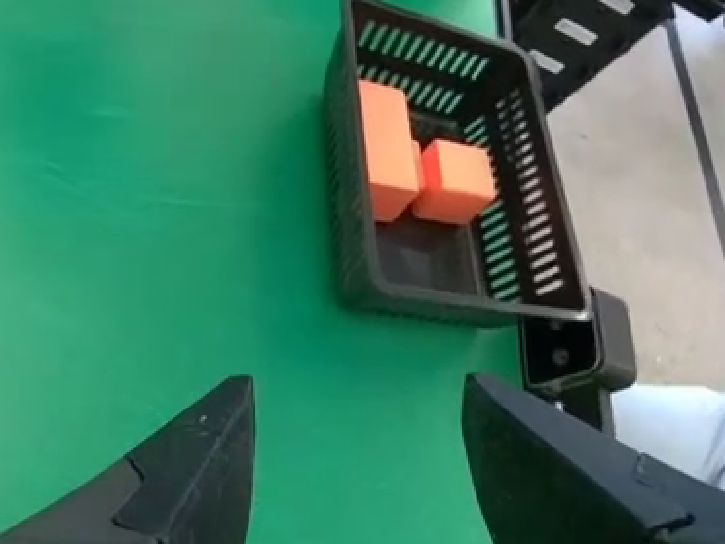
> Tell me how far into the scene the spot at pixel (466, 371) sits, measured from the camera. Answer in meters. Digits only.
0.309
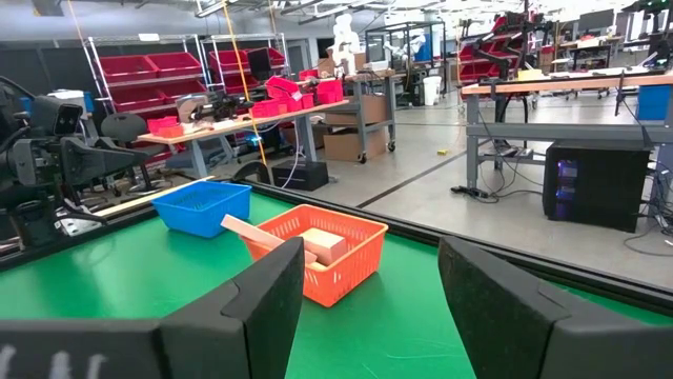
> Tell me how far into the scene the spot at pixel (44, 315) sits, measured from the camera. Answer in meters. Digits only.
0.398
